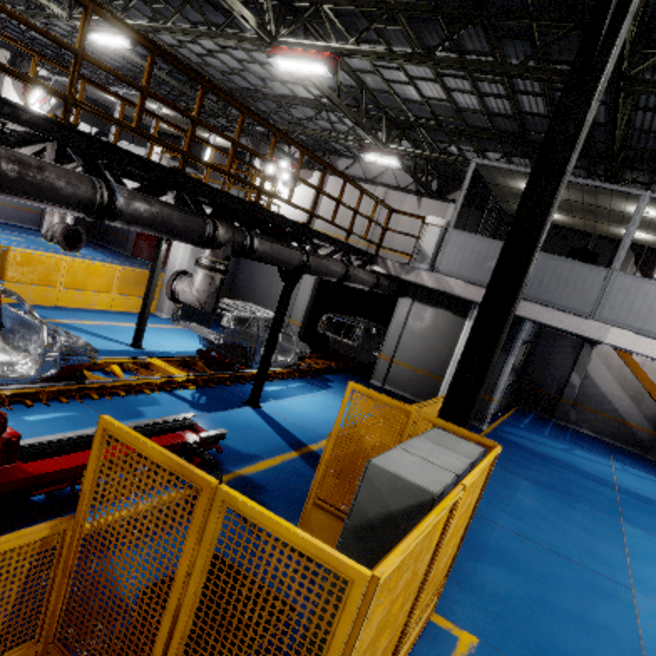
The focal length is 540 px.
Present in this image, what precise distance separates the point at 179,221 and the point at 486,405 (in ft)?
43.0

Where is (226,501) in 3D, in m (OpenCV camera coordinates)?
(-0.57, 0.97, 2.89)

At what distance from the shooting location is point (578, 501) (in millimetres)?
13070

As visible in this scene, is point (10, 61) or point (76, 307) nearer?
point (76, 307)

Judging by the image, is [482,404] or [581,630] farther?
[482,404]

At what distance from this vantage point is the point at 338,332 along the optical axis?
24369 mm

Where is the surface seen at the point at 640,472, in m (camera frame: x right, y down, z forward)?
(10.89, 5.16, 18.97)

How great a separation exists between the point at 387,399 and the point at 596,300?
8377 millimetres

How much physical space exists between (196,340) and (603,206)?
39.9 feet

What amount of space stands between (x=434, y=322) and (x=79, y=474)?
1425cm

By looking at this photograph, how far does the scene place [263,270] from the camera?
21577 millimetres

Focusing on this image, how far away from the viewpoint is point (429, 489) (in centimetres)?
411

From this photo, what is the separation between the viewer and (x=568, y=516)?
1169 centimetres

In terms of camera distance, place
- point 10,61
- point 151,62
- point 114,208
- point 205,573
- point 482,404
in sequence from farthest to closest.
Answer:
point 10,61 → point 482,404 → point 151,62 → point 114,208 → point 205,573

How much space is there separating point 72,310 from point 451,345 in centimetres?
1203

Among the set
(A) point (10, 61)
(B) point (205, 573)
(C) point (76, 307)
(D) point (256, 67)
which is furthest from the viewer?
(A) point (10, 61)

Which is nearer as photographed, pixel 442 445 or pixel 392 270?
pixel 442 445

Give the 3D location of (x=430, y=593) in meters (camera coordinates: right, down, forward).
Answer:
(1.07, 2.79, 5.45)

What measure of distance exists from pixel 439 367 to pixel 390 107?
29.5ft

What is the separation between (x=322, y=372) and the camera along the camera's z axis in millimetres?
18114

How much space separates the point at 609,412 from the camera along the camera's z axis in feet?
76.6

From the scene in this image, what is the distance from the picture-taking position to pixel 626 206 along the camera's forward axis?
13956 millimetres

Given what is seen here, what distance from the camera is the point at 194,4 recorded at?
15.5 meters
